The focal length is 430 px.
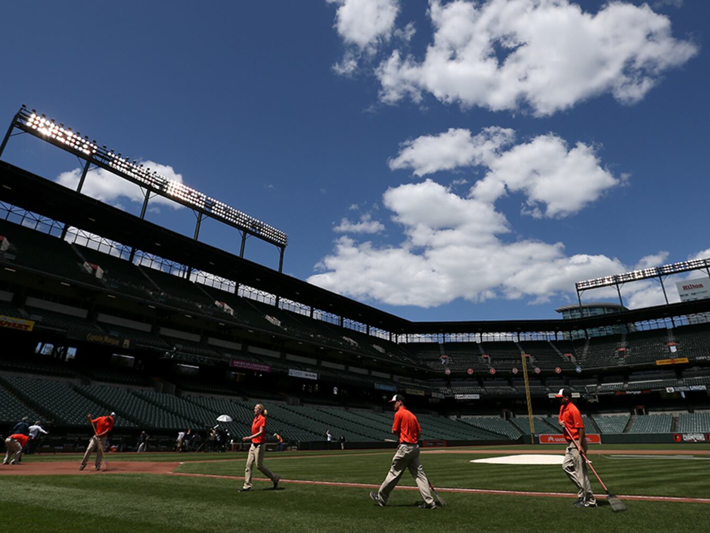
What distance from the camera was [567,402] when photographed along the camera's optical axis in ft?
26.9

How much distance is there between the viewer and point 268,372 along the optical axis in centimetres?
4422

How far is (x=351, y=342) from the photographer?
196ft

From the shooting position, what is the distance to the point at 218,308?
45154 mm

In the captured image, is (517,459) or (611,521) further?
(517,459)

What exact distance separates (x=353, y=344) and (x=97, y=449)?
47198 mm

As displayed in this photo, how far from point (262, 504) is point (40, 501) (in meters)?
3.63

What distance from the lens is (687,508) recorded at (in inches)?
273

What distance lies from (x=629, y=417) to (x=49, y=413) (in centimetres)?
6585

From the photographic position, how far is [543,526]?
5.62m

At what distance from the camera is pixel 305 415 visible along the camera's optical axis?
4269cm

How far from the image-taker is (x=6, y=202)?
3664 centimetres

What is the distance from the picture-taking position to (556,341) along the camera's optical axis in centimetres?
7717

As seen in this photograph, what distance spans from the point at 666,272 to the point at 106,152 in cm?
7933

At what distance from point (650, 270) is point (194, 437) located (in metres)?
74.3

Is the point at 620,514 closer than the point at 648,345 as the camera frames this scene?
Yes

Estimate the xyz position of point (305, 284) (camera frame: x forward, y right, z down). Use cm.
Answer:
(5471, -619, 231)

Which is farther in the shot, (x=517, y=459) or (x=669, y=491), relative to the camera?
(x=517, y=459)

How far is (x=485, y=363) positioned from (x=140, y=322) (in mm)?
53051

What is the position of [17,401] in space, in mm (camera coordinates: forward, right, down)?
(24898, -19321, 7722)

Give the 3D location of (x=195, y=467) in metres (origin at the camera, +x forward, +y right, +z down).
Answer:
(15.45, -5.67, 7.18)

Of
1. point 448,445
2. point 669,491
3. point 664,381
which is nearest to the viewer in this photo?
point 669,491

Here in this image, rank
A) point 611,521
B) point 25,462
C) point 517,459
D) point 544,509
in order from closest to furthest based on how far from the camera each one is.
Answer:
point 611,521
point 544,509
point 25,462
point 517,459
